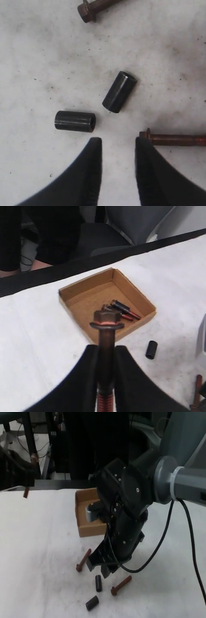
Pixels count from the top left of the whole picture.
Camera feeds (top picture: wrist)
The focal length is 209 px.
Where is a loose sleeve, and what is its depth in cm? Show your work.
Location: (119, 91)
Opposite edges: (110, 87), (128, 97)
Size in the image = sqrt((128 - 110)**2 + (97 - 87)**2) = 21 px
True size ~ 1.7 cm
Distance = focal length * true size / size in the image = 209 * 1.7 / 21 = 16.9 cm
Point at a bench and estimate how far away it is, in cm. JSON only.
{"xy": [33, 64], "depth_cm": 20.1}
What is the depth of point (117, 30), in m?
0.182
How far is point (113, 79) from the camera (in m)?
0.189
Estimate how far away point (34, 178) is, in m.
0.221
